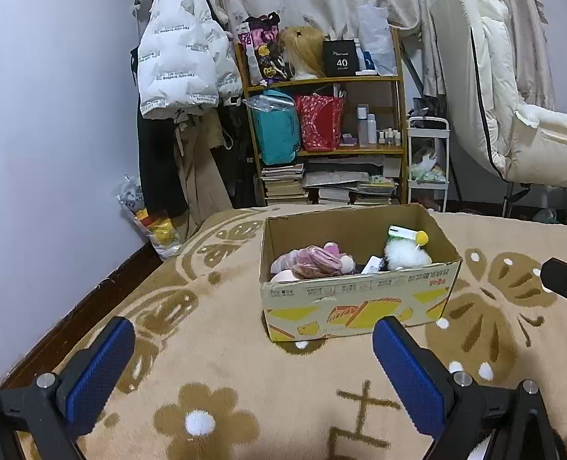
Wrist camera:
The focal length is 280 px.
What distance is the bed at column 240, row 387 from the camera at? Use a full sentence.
The estimated depth of the bed at column 240, row 387 from the camera is 11.7 in.
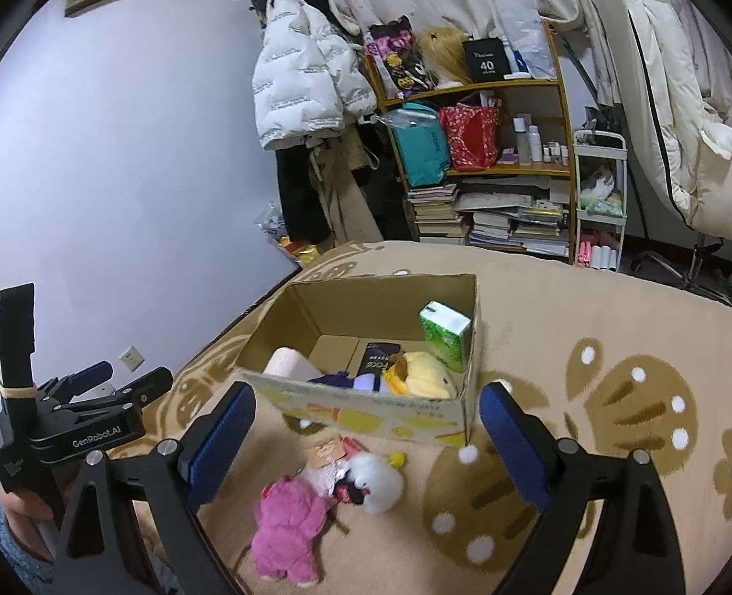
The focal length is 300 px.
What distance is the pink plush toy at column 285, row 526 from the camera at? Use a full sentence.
The estimated depth of the pink plush toy at column 285, row 526 from the camera is 7.9 in.
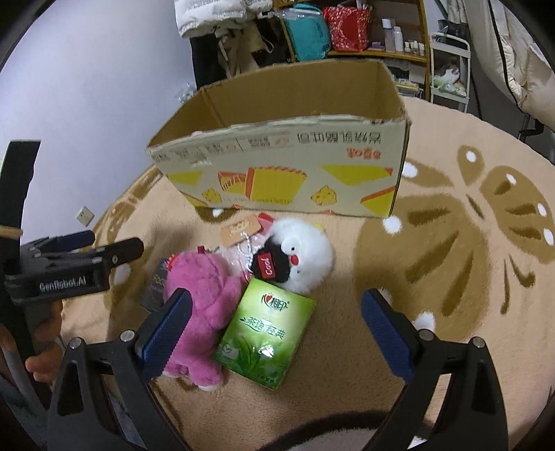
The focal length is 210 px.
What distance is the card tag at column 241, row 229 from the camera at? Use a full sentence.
The estimated depth of the card tag at column 241, row 229 from the camera is 8.0 in.
